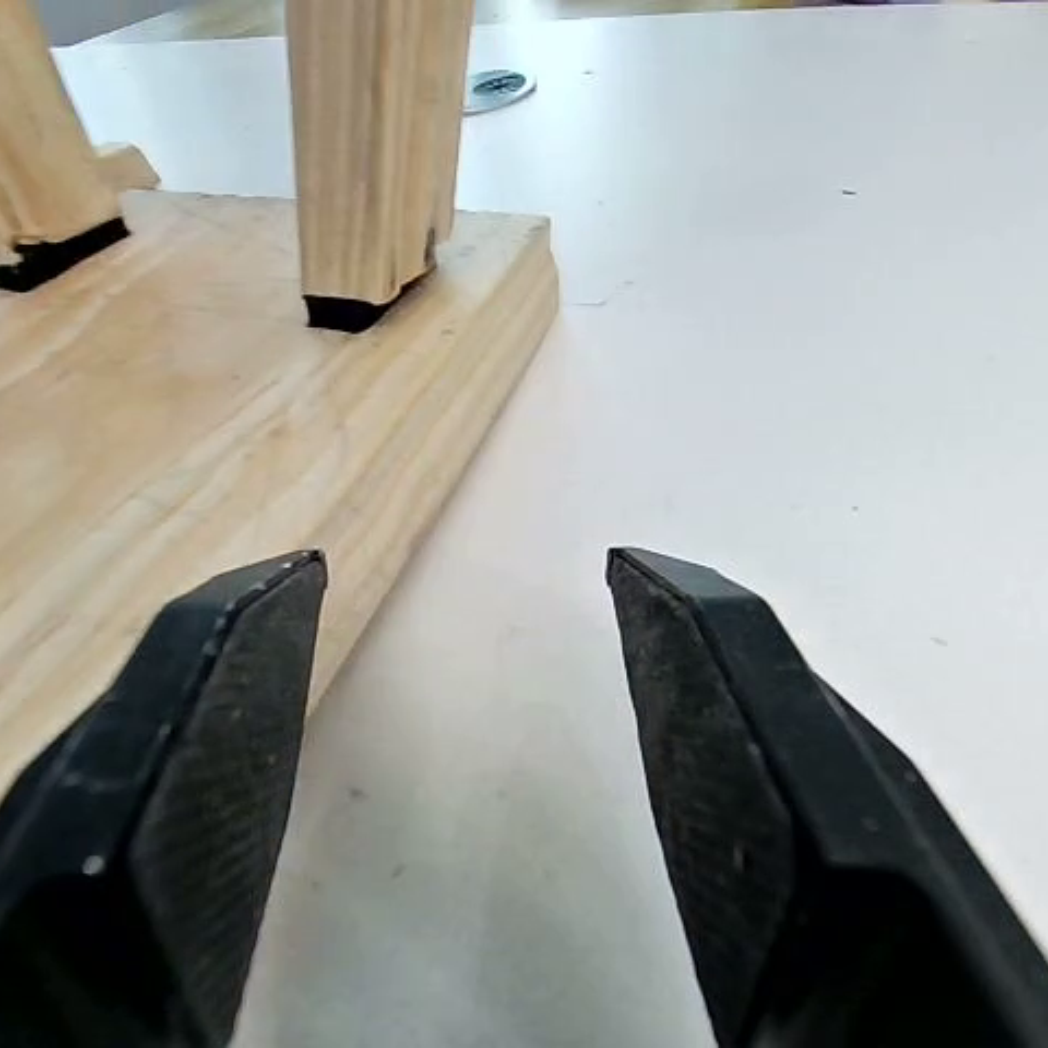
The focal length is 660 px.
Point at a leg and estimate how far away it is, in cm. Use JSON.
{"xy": [376, 64], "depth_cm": 12.5}
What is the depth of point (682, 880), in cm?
7.4
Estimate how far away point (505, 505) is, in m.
0.147
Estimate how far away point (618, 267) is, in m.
0.206
